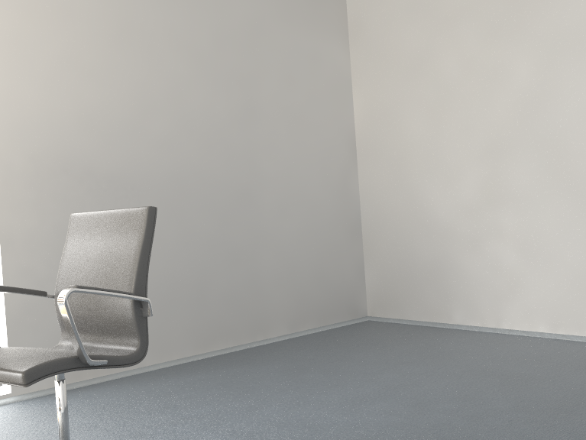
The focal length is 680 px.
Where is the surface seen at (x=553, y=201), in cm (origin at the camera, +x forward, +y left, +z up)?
(466, -176, 13)

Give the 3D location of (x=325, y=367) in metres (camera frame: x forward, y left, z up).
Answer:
(4.23, -0.20, -0.92)

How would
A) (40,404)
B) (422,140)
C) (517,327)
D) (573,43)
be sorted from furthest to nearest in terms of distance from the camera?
(422,140) > (517,327) > (573,43) > (40,404)

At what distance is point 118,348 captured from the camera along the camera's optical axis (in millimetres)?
2597

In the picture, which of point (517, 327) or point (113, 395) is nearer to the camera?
point (113, 395)

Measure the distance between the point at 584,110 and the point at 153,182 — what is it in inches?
112

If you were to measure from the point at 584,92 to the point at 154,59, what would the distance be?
9.29 ft

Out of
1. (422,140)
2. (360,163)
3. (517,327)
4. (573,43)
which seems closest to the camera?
(573,43)

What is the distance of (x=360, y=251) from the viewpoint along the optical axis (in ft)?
19.4

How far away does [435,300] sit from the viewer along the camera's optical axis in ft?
17.7

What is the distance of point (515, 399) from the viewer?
3.33 m

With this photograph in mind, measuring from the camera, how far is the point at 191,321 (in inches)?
185

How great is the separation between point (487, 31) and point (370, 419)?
3.08m

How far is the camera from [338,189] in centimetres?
575

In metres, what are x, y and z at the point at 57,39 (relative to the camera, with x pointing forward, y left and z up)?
(4.12, 1.45, 1.11)

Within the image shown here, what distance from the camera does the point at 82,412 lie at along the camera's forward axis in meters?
3.54

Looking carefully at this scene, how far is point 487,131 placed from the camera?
16.4 feet

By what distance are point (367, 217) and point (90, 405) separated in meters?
3.00

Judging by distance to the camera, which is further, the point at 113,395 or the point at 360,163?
the point at 360,163

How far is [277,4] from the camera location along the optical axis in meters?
5.36

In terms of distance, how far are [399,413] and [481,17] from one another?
3072 millimetres

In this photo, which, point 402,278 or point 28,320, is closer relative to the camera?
point 28,320

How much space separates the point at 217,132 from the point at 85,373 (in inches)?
75.2
